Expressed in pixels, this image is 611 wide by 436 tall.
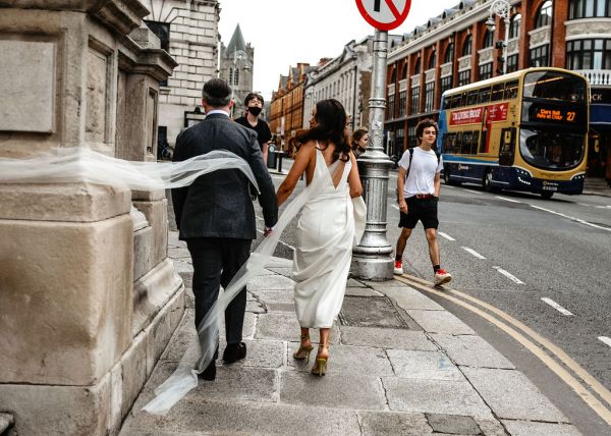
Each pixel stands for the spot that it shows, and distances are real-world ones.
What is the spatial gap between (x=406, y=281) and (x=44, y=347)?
5.59 metres

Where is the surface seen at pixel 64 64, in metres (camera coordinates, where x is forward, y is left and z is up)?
(2.90, 1.05, 0.67)

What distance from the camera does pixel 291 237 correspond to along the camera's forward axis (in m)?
11.1

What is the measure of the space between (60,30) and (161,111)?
2868cm

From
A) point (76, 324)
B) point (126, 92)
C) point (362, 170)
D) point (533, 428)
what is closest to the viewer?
point (76, 324)

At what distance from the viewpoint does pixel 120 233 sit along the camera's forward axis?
3180 millimetres

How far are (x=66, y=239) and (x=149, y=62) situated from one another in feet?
7.36

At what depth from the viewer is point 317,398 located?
12.3 feet

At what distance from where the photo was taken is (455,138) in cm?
2984

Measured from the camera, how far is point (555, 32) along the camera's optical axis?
3766 cm

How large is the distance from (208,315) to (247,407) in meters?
0.75

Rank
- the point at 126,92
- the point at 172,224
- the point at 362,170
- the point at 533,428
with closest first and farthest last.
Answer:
the point at 533,428 < the point at 126,92 < the point at 362,170 < the point at 172,224

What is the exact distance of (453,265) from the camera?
9.27 meters

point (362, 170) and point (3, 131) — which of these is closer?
point (3, 131)

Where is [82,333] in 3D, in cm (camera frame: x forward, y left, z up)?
(286, 95, -50)

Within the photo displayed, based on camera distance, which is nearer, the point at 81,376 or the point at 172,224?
the point at 81,376

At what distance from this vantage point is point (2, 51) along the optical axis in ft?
9.44

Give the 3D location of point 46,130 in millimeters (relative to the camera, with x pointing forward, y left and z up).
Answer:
(2924, 1135, 381)

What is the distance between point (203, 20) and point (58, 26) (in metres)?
29.7

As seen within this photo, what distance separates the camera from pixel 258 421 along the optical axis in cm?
337

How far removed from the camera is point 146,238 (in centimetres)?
421

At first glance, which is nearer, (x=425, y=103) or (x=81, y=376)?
(x=81, y=376)

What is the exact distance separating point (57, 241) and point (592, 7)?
39.2 meters
